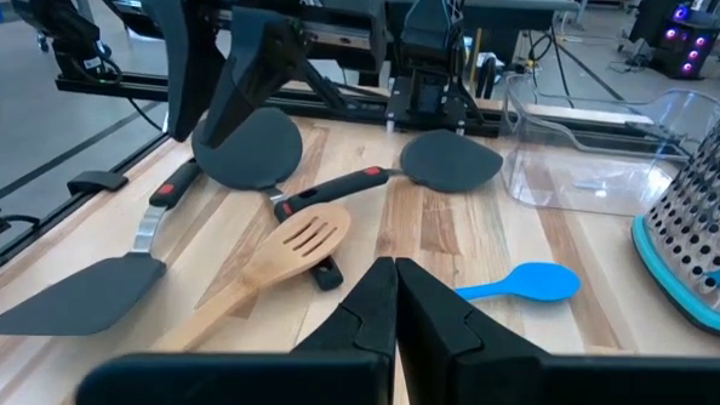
Prompt: How far is the spot at pixel x=693, y=12 from me, looking through this camera? I need it in metres.
Response: 3.96 m.

Prompt: Depth to the spot at pixel x=589, y=62, please. I need it in metres.
Response: 4.33 m.

Prompt: Find the depth of the spot at pixel x=583, y=394. I need it in metres.
Response: 0.03 m.

Prompt: Find the depth of the spot at pixel x=292, y=47. I need it in metres.
Response: 0.23 m.

Prompt: Pick the farther one: the spot at pixel x=306, y=57 or the spot at pixel x=670, y=11.
Response: The spot at pixel x=670, y=11.

Prompt: Could you tell me how far apart the spot at pixel x=693, y=12 and the spot at pixel x=292, y=47 really are? I need it in metres.
Response: 5.35 m.

Prompt: the depth at the spot at pixel x=11, y=140? I need it in metres.
Response: 2.32 m.

